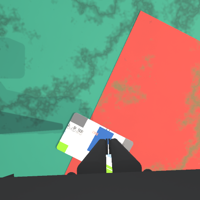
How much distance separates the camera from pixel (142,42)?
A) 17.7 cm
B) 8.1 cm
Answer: A)
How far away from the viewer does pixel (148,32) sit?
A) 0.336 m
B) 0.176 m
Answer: B)
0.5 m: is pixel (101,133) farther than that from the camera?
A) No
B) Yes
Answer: A)
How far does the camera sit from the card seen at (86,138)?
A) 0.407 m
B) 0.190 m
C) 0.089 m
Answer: B)
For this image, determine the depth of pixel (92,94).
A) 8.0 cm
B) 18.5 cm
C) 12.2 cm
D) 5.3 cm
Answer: B)
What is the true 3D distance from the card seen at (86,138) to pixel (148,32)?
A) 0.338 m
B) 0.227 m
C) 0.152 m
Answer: C)
